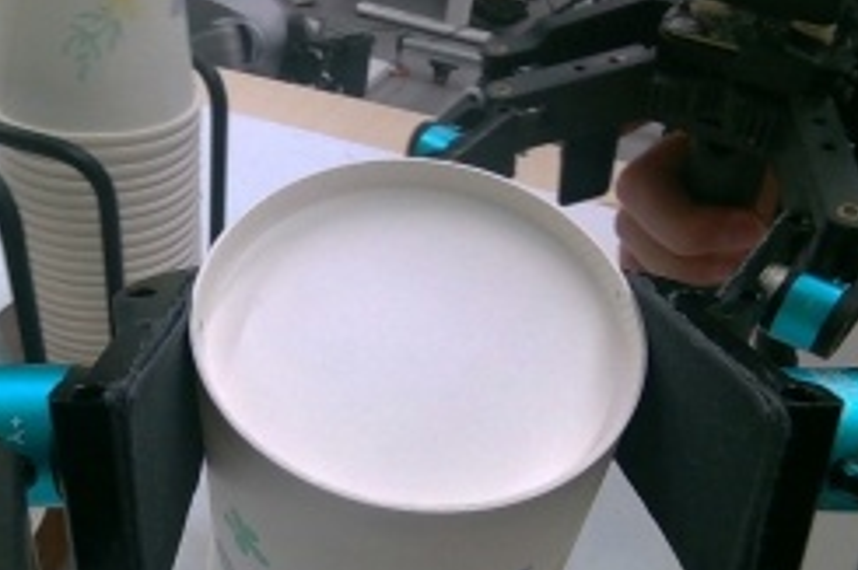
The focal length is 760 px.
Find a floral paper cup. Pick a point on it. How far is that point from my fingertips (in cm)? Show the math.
Where the fingertips would meet: pixel (404, 368), depth ≈ 11.4 cm
Floral paper cup: pixel (411, 459), depth ≈ 8.3 cm
Forward = object depth - fingertip depth = 8.3 - 11.4 = -3.1 cm
Right of the fingertips ≈ -0.2 cm
Down from the fingertips ≈ 0.8 cm
Distance = sqrt(forward^2 + right^2 + down^2) = sqrt((-3.1)^2 + (-0.2)^2 + 0.8^2) = 3.2 cm
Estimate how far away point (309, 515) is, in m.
0.08
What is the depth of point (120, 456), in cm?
7.5
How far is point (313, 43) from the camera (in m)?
2.05
